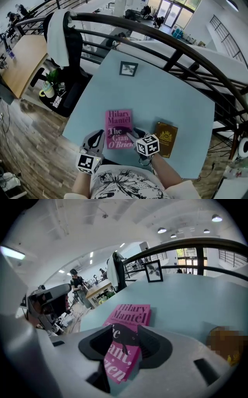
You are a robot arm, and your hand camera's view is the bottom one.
how far away is the pink book seen at (130, 315) from the camera in this shot
20.1cm

how far away is point (138, 280) from the camera in this shot
56.0cm

how far away is point (153, 296) from the camera in this shot
28.1cm

how far away is point (77, 333) from the camera in this shot
5.6cm

how far away is point (115, 304) from the camera in this shot
36.8cm

how far away is point (168, 294) from the camera in this shot
24.6cm

